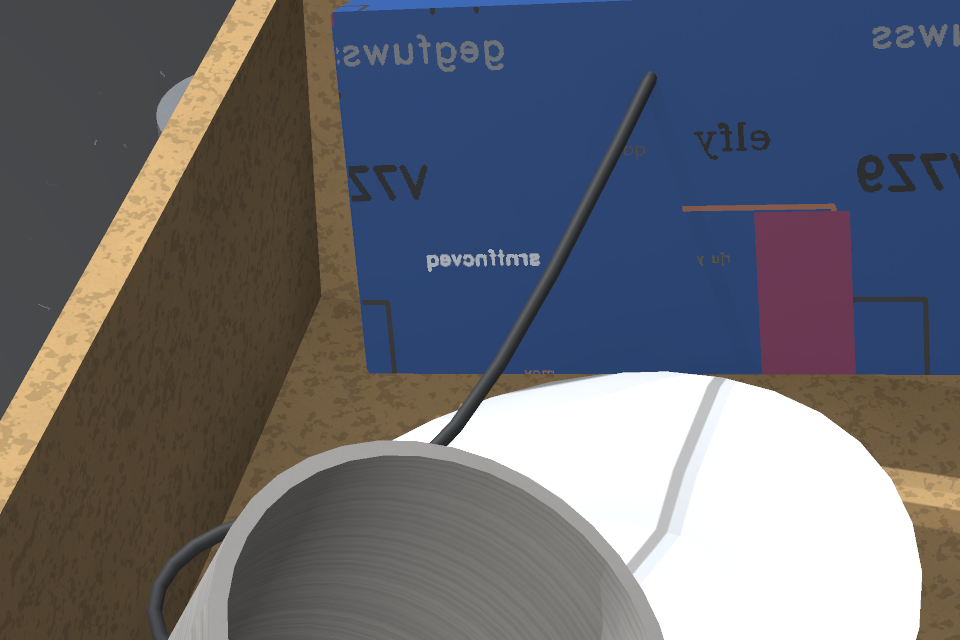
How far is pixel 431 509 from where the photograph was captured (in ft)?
1.327

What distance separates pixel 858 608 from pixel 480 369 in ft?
0.414

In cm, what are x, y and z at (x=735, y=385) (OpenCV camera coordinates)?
(5.8, 1.5, 53.5)

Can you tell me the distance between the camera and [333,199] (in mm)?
670

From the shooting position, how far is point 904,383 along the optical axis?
0.664 metres

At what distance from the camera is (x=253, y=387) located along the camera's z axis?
634 millimetres

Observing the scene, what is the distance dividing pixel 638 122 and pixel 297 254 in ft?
0.514

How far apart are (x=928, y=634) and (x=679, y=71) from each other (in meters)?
0.165

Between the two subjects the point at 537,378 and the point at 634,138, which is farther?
the point at 537,378

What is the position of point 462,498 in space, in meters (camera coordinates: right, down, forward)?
(-0.003, 0.031, 0.401)

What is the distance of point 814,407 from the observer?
0.657m

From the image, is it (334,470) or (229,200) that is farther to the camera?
(229,200)

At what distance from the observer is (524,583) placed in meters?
0.410

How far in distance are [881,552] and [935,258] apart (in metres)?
0.080

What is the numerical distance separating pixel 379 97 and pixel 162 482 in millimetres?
107

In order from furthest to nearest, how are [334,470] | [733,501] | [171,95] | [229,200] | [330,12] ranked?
[171,95], [330,12], [229,200], [733,501], [334,470]

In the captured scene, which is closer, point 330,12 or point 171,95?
point 330,12

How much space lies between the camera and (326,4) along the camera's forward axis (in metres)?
0.627

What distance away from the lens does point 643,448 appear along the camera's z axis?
0.538 metres

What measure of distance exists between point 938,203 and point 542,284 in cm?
9.2

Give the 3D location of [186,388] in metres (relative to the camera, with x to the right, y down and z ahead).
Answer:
(-0.072, 0.017, 0.573)

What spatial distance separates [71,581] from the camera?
0.509 meters

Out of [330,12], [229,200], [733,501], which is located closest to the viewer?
[733,501]
